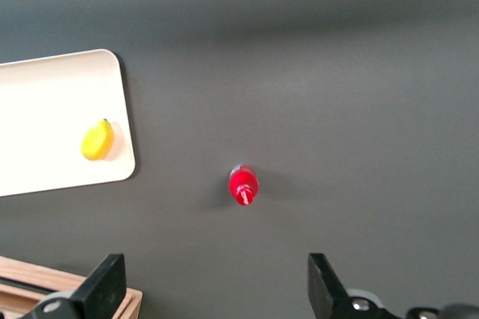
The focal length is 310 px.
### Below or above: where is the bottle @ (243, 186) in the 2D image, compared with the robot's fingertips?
In the 2D image, the bottle @ (243, 186) is above the robot's fingertips.

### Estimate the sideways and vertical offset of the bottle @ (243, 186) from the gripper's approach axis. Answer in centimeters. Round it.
It's 3 centimeters right and 5 centimeters down.

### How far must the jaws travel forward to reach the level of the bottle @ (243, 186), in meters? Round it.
0.37 meters forward.

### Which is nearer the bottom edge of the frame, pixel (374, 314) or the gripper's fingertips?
Pixel (374, 314) is closer to the bottom edge than the gripper's fingertips.

